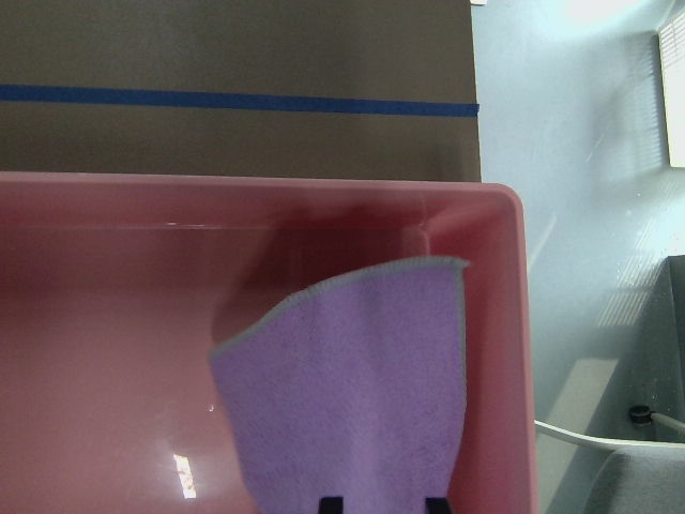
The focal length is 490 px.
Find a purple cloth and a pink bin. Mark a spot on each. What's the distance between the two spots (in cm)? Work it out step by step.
Purple cloth: at (344, 388), depth ≈ 28.5 cm
Pink bin: at (132, 272), depth ≈ 30.9 cm
Offset in the image plane ≈ 14.8 cm
Depth offset = 30.9 - 28.5 = 2.4 cm
Total distance = sqrt(offset in the image plane^2 + depth offset^2) = sqrt(14.8^2 + 2.4^2) = 15.0 cm
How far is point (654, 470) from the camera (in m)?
0.821
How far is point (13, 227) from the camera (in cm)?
29.5
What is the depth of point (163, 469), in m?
0.305
